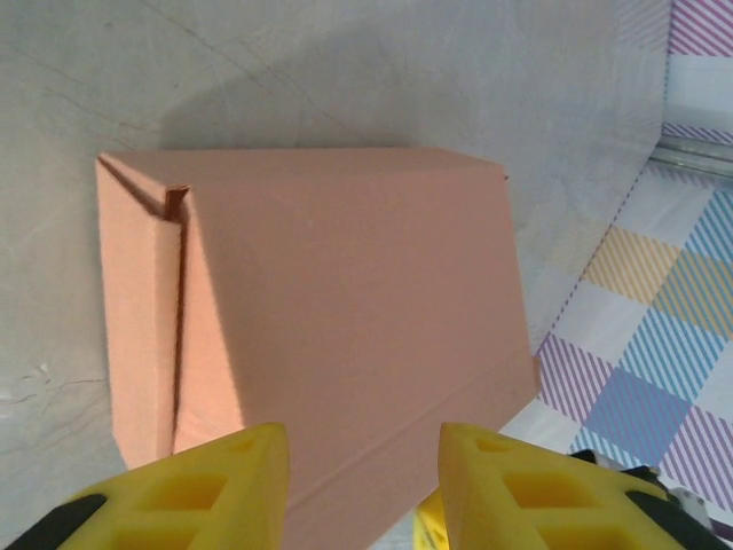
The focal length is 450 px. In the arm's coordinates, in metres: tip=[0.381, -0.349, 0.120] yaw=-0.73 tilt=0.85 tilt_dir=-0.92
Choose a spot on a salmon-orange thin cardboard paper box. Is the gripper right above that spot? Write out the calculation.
Salmon-orange thin cardboard paper box: at (329, 292)
Going straight down, the gripper lands at: (276, 379)
Offset right in the image ~ 0.024 m
Offset up in the image ~ 0.009 m
Image right, in the arm's axes = (cos(yaw), sin(yaw)) = (cos(-0.73), sin(-0.73)) = (0.745, -0.667)
Image up, in the arm's axes = (-sin(yaw), cos(yaw)) = (0.667, 0.745)
Move = offset right * image right + offset up * image up = 0.024 * (0.745, -0.667) + 0.009 * (0.667, 0.745) = (0.024, -0.009) m
Target = tip + move = (0.381, -0.349) + (0.024, -0.009) = (0.405, -0.358) m
Distance to move = sqrt(0.024**2 + (-0.009)**2) = 0.026 m
Lined up (within 0.02 m)? 0.026 >= 0.02, so no
